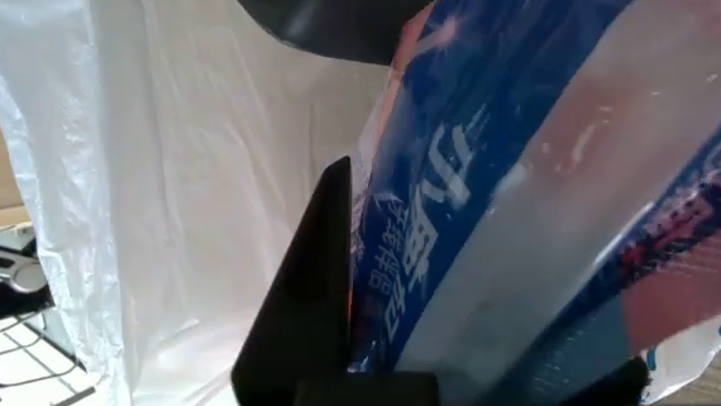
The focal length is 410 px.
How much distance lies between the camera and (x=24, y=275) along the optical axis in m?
1.510

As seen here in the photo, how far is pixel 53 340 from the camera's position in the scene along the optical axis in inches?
107.35

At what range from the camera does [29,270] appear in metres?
1.505

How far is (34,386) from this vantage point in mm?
2502

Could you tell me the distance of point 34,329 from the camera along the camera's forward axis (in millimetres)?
2780

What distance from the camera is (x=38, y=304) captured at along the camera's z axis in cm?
242.8
